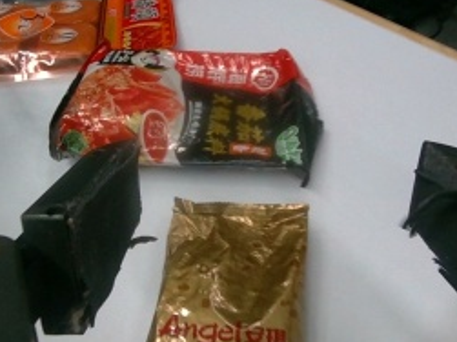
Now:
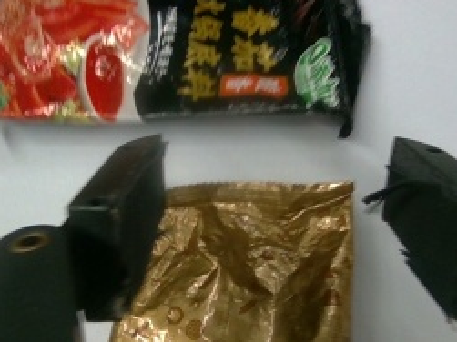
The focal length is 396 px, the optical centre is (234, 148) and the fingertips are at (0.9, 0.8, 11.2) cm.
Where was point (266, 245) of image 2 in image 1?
[256, 240]
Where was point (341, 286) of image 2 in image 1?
[299, 259]
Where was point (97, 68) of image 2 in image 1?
[151, 130]
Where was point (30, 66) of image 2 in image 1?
[104, 125]
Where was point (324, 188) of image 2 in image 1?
[293, 207]
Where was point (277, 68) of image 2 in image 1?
[264, 141]
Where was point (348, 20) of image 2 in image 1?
[309, 117]
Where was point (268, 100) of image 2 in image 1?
[259, 159]
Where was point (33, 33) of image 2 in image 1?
[107, 105]
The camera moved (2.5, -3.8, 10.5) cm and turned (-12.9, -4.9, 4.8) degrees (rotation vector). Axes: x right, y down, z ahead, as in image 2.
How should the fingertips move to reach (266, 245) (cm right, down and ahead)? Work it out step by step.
Same point in image 1: (256, 240)
Lens distortion: small
With the camera's turn undone = (256, 240) rotated by (12.9, 4.9, -4.8) degrees = (293, 146)
Disparity in y = 146 − 245 = -99 px
Pixels from centre = 146 − 148 = -2 px
Depth = (focal length × move down − pixels from centre × move ahead) ÷ disparity = (396 × (-3.8) − (-2) × 10.5) ÷ (-99) = (-1504.8 − (-21)) ÷ (-99) = -1483.8 ÷ (-99) = 15.0 cm
Right of the camera = (x − centre x) × depth ÷ focal length = (266 − 234) × 15.0 ÷ 396 = 1.2 cm
Down from the camera = (y − centre y) × depth ÷ focal length = (245 − 148) × 15.0 ÷ 396 = 3.7 cm
From the fingertips = (right, down, depth) − fingertips = (1.2, 3.7, 15.0) − (0.9, 0.8, 11.2) = (0.3, 2.9, 3.8) cm
Between the fingers? no
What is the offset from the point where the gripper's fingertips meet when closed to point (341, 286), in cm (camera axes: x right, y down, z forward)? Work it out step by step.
Same point in image 1: (299, 259)
Lens distortion: small
With the camera's turn undone = (299, 259) rotated by (12.9, 4.9, -4.8) degrees = (337, 161)
Disparity in y = 161 − 286 = -125 px
Pixels from centre = 161 − 148 = 13 px
Depth = (focal length × move down − pixels from centre × move ahead) ÷ disparity = (396 × (-3.8) − 13 × 10.5) ÷ (-125) = (-1504.8 − 136.5) ÷ (-125) = -1641.3 ÷ (-125) = 13.1 cm
Right of the camera = (x − centre x) × depth ÷ focal length = (341 − 234) × 13.1 ÷ 396 = 3.5 cm
Down from the camera = (y − centre y) × depth ÷ focal length = (286 − 148) × 13.1 ÷ 396 = 4.6 cm
From the fingertips = (right, down, depth) − fingertips = (3.5, 4.6, 13.1) − (0.9, 0.8, 11.2) = (2.6, 3.8, 1.9) cm
Between the fingers? no
